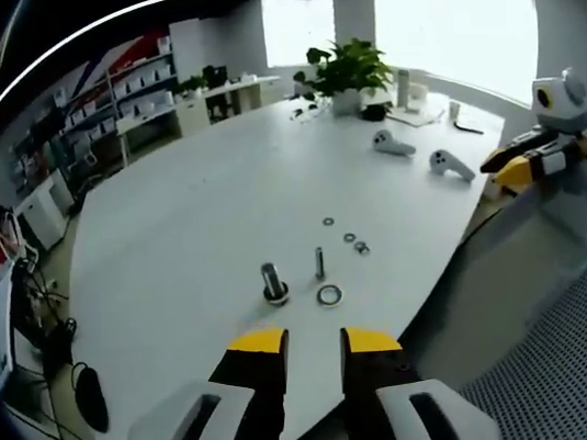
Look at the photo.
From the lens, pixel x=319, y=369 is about 231 mm away.
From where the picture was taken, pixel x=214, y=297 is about 326 mm away.
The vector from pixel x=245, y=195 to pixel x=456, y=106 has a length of 1157 mm.
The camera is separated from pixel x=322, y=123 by 877 mm.
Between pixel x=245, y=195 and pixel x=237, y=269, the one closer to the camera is pixel x=237, y=269.
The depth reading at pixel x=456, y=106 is 887 mm.
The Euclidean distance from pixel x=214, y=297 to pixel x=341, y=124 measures 778 mm.
